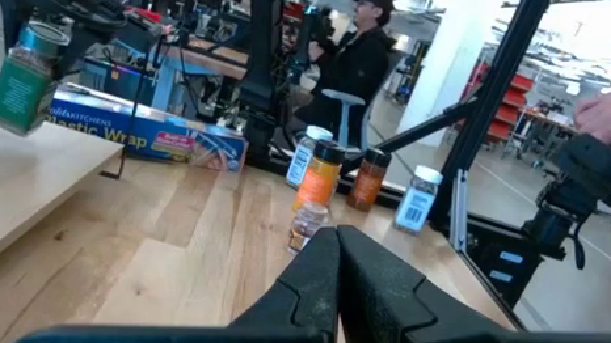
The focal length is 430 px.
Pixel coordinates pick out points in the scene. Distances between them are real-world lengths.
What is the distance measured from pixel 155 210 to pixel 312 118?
1848 mm

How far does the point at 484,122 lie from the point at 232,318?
0.58 meters

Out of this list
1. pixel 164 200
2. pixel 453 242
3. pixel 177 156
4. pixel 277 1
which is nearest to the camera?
pixel 164 200

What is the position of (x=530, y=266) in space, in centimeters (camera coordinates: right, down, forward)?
(44.3, 18.8, 84.9)

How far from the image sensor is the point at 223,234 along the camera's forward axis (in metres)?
0.50

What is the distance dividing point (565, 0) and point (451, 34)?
3.702 feet

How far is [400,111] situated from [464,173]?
3.77 m

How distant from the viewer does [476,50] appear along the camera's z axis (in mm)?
3948

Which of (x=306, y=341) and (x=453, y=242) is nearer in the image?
(x=306, y=341)

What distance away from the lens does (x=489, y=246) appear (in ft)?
2.69

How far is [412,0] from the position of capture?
4.30 metres

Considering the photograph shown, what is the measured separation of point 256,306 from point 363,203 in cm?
67.6

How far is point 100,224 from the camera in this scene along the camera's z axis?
0.43 meters

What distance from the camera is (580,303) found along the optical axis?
246.2 cm

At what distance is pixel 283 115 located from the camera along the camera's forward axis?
74.3cm

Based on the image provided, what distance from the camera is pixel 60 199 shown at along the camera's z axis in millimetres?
378

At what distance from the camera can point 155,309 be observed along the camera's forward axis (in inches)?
13.60

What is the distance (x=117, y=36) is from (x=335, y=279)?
37.5 centimetres

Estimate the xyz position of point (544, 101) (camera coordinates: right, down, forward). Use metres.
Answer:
(2.341, -0.688, 4.215)

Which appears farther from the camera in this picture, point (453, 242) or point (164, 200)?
point (453, 242)

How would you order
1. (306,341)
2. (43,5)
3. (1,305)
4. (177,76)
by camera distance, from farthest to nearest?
(177,76) > (43,5) > (1,305) > (306,341)

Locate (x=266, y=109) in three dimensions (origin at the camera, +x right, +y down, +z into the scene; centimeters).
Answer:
(-6.5, -10.3, 70.4)

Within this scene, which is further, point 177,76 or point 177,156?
point 177,76
